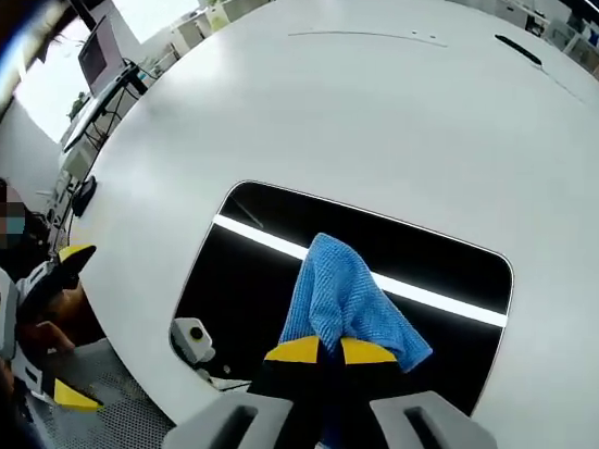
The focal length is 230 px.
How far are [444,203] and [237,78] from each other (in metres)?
0.343

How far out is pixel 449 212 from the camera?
0.450 ft

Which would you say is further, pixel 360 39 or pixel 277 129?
pixel 360 39

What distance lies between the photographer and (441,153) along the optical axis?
157 mm

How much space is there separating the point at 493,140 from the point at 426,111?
73mm

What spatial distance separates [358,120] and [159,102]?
0.461 meters

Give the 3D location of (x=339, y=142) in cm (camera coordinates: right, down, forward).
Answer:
(3.4, -7.1, 18.8)

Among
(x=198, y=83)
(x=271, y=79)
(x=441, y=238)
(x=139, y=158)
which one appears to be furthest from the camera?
(x=198, y=83)

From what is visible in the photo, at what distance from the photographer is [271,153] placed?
0.204 m

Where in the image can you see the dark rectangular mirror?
[251, 264]

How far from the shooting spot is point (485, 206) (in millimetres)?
130

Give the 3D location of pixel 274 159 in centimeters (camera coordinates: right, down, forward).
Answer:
(-2.3, -5.9, 20.0)

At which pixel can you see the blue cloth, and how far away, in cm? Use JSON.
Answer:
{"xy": [338, 297], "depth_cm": 10.8}

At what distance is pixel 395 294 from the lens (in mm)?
124

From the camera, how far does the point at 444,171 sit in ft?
0.494

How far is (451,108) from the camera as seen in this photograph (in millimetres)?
175

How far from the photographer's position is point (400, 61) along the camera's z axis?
227 millimetres

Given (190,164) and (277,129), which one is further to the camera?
(190,164)

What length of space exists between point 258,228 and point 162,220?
12.7 centimetres
